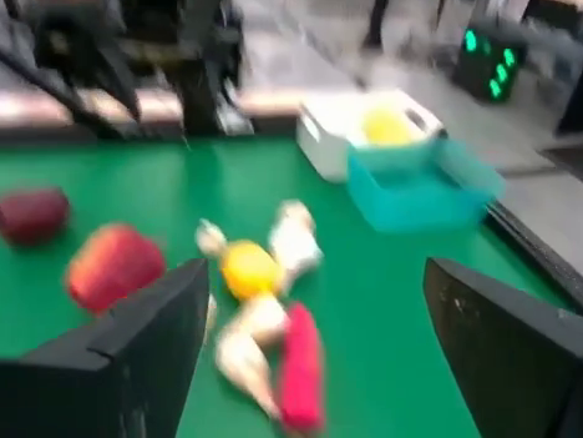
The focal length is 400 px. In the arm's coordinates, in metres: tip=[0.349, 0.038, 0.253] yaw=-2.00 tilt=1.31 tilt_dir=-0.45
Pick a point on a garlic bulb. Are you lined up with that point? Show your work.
Garlic bulb: pixel (242, 362)
Going straight down, the gripper lands: below the image
Gap right in the image ≈ -0.024 m
Gap up in the image ≈ 0.125 m
Image right, in the arm's axes = (cos(yaw), sin(yaw)) = (cos(-2.00), sin(-2.00)) = (-0.416, -0.909)
Image up, in the arm's axes = (-sin(yaw), cos(yaw)) = (0.909, -0.416)
Move = gap right * image right + gap up * image up = -0.024 * (-0.416, -0.909) + 0.125 * (0.909, -0.416) = (0.124, -0.030) m
Goal = tip + move = (0.349, 0.038) + (0.124, -0.030) = (0.473, 0.008) m
Length of the move = sqrt(0.124^2 + (-0.030)^2) = 0.128 m
Lined up (within 0.02 m)? 0.128 >= 0.02, so no
